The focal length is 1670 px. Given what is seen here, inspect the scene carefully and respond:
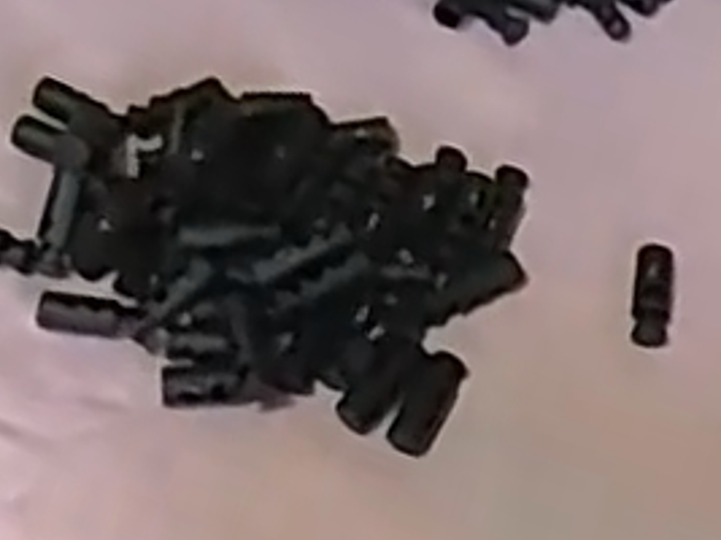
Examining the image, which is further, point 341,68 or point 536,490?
point 341,68

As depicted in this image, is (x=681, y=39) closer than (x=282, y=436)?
No

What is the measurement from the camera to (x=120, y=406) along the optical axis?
0.385 metres

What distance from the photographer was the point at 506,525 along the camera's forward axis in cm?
36.7

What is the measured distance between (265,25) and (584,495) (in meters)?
0.157

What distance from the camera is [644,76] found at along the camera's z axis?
437 mm

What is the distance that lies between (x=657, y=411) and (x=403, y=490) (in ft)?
0.200

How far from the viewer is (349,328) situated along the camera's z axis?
0.388 m

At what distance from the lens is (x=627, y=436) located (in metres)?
0.378

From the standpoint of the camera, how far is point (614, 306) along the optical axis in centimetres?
39.6

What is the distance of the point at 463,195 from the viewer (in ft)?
1.332

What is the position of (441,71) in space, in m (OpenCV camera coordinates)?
(0.021, -0.052, 0.437)

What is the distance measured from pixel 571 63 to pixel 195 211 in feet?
0.370

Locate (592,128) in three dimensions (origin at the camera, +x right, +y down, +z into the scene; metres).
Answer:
(0.060, -0.037, 0.428)

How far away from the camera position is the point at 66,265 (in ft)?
1.333

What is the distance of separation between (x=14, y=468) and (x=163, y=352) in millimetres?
43

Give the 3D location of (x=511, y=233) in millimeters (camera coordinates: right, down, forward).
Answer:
(37, -9, 407)

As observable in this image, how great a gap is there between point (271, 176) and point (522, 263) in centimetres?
6.4

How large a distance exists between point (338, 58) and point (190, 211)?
6.8 centimetres

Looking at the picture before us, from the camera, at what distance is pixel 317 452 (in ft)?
1.248

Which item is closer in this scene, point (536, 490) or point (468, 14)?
point (536, 490)
